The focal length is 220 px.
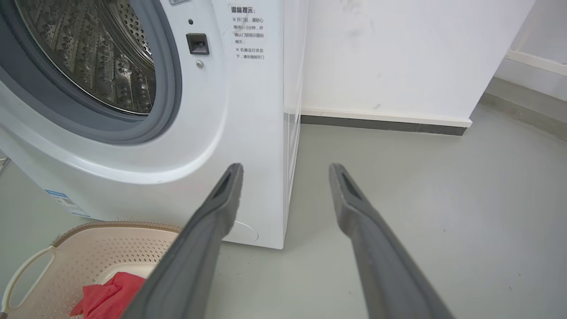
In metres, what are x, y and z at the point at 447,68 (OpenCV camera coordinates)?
(0.569, -0.308, 0.733)

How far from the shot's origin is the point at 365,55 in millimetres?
756

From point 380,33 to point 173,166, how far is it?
73.6cm

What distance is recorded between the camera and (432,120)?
2.821 feet

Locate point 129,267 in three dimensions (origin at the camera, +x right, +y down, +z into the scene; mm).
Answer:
(-378, 271, 518)

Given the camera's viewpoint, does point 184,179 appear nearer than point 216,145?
No

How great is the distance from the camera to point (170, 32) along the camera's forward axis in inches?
9.56

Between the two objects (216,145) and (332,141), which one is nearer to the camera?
(216,145)

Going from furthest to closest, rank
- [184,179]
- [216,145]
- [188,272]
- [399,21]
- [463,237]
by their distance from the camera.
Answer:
[399,21]
[463,237]
[184,179]
[216,145]
[188,272]

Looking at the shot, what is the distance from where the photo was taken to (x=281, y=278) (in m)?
0.511

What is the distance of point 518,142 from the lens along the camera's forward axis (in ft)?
2.792

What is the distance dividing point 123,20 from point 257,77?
66.2 centimetres

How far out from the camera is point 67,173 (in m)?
0.441

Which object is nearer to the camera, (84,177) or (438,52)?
(84,177)

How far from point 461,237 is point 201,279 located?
2.421 feet

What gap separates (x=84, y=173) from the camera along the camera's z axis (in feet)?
1.412

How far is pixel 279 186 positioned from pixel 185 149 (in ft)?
0.564

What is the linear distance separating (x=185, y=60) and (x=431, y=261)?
0.669 metres

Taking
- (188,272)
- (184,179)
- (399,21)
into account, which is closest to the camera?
(188,272)

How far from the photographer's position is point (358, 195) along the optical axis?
0.293 ft

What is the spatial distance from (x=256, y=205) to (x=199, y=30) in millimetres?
293

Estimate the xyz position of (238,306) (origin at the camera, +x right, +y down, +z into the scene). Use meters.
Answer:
(-0.099, 0.327, 0.468)

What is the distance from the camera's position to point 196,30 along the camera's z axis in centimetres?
23.7
